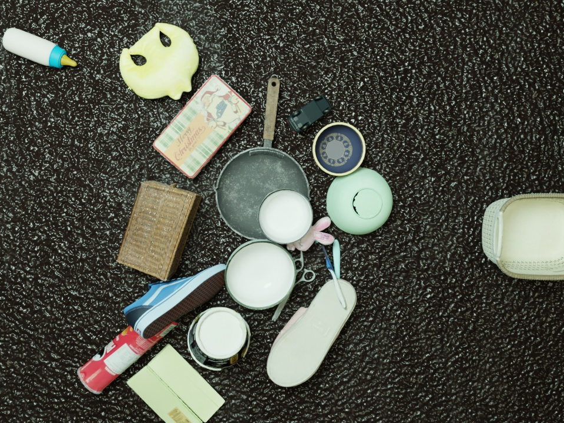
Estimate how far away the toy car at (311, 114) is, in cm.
116.1
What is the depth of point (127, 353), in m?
1.135
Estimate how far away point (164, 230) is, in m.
1.075
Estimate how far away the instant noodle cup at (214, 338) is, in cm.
114.0
